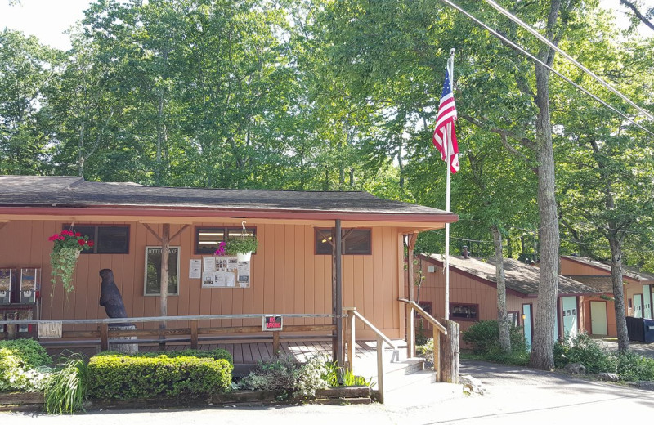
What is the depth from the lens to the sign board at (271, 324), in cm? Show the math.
Edge pixels: (261, 323), (283, 323)
True size across the line of sight ≈ 34.4 cm
Apparent size = 283 - 261 = 22 px
Focal length ≈ 490 px
Distance = focal length × true size / apparent size = 490 × 34.4 / 22 = 766.2 cm
